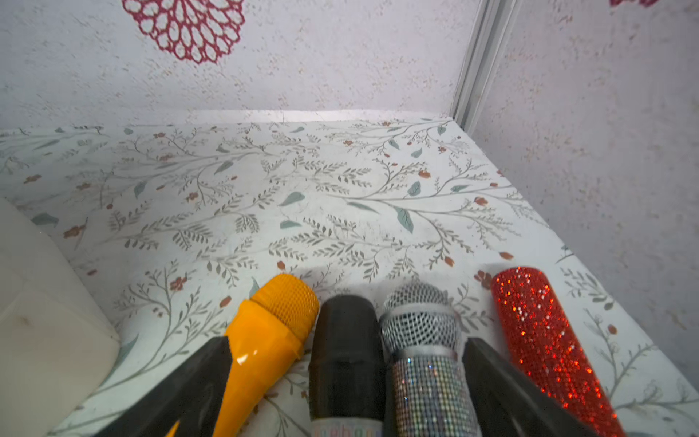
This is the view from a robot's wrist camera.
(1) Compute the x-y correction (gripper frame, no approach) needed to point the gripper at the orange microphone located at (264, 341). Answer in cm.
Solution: Left by 4.8 centimetres and down by 3.5 centimetres
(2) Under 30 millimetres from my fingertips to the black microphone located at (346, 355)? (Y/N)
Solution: N
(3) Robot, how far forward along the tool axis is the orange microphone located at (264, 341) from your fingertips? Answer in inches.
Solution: 1.2 inches
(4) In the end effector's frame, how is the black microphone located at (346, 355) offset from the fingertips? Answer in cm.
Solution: Left by 0.1 centimetres, down by 3.9 centimetres and forward by 2.6 centimetres
